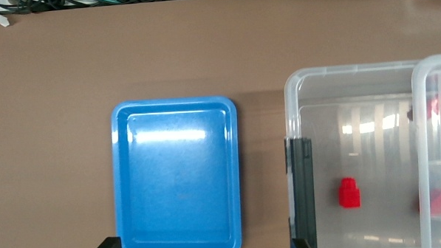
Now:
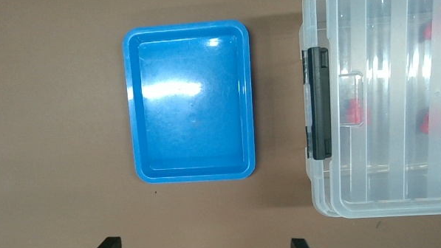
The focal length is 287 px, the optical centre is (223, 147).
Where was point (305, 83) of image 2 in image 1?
[288, 172]
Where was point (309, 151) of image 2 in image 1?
hidden
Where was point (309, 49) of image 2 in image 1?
[291, 140]
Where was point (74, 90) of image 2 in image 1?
[62, 157]
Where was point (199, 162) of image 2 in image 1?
[184, 236]
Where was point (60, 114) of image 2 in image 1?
[46, 181]
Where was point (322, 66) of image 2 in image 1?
[305, 156]
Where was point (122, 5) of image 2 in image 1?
[115, 78]
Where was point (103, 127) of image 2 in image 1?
[87, 196]
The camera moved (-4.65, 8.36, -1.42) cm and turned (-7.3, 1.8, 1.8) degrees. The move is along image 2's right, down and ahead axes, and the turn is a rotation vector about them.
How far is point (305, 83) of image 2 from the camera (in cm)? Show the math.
Same point in image 1: (288, 172)
Lens distortion: small
With the camera's turn undone = (288, 172) rotated by (7.3, -1.8, -1.8) degrees = (279, 133)
Disparity in y = 133 - 83 = 50 px
Pixels from centre = 133 - 147 = -14 px
Depth = (focal length * move down - pixels from centre * move ahead) / disparity = (287 * 8.36 - (-14) * (-1.42)) / 50 = (2399.32 - 19.88) / 50 = 2379.44 / 50 = 47.6 cm
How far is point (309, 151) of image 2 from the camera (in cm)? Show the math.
Same point in image 1: hidden, so can't triangulate
Estimated depth: about 47.8 cm
